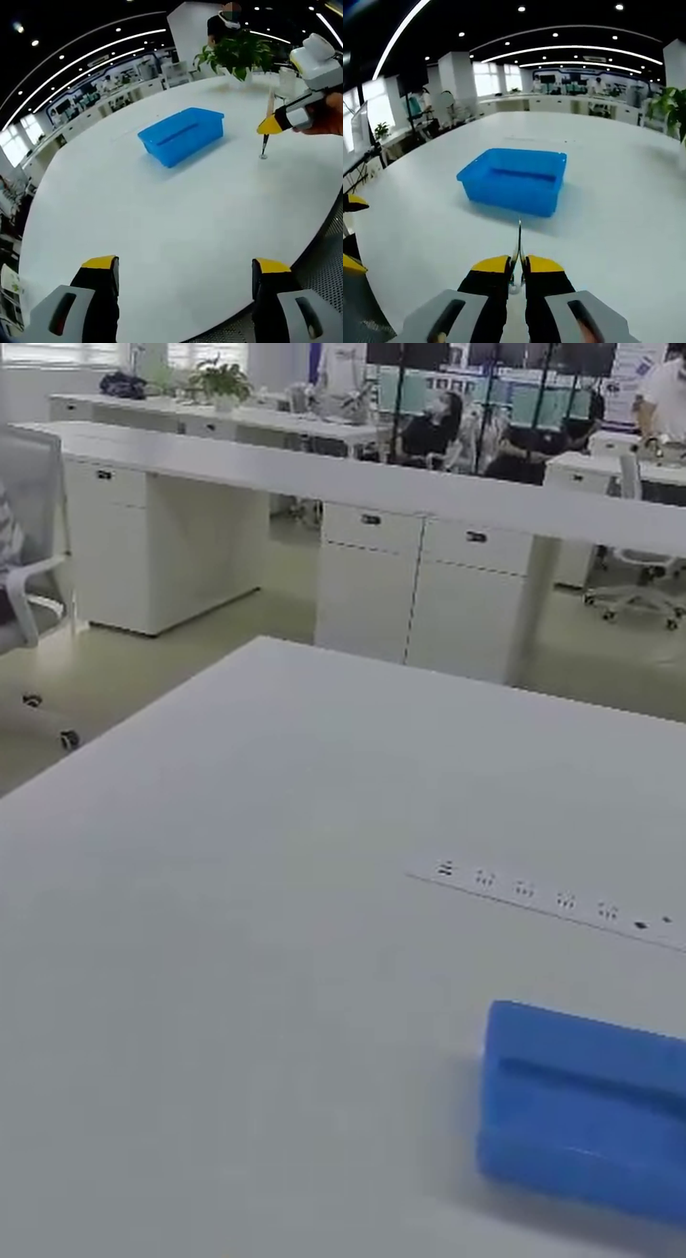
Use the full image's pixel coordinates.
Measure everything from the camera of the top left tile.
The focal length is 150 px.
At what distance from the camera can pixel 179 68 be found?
2.28 meters

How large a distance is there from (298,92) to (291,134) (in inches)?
21.64

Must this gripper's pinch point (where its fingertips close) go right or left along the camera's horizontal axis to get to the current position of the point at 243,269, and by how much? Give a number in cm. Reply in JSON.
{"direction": "right", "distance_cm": 6.3}

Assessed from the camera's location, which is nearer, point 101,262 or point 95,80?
point 101,262

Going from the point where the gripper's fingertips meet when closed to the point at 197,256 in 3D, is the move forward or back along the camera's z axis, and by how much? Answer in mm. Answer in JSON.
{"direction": "forward", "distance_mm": 47}

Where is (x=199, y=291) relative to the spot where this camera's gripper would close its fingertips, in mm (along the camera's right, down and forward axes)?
(11, 61, 14)

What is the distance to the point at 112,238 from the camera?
21.0 cm

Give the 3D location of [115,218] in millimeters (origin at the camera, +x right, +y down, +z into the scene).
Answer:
(-99, 79, 240)

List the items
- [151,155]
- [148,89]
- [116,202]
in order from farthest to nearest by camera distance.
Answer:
[148,89]
[151,155]
[116,202]

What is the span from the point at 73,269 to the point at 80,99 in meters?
5.79

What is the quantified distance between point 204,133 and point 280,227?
0.728ft

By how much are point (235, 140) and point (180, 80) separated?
2646mm

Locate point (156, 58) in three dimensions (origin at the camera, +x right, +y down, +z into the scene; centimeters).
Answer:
(-67.9, -413.3, 437.0)

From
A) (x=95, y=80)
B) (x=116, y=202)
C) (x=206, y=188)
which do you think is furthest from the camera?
(x=95, y=80)

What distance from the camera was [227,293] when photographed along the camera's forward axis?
4.40 inches

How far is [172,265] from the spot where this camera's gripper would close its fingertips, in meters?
0.07

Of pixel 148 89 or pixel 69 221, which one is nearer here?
pixel 69 221

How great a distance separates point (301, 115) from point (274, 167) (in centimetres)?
11.0

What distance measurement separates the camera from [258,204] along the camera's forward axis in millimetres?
180

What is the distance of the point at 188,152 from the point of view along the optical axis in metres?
0.30

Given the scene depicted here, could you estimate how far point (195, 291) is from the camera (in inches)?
4.88

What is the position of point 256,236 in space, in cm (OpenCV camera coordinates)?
(10.1, 7.7, 14.9)

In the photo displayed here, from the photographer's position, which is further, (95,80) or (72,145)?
(95,80)

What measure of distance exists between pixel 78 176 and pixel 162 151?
12.50 inches

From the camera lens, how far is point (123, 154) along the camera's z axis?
1.315 feet

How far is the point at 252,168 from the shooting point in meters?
0.23

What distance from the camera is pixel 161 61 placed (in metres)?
4.46
